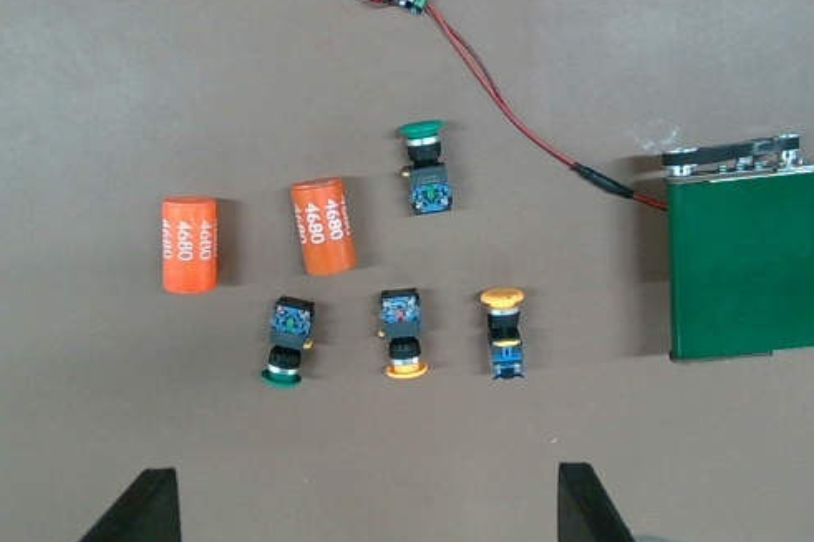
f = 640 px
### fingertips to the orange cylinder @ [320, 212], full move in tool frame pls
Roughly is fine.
Left: 7cm / up: 5cm / forward: 39cm.

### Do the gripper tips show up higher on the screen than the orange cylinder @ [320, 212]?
No.

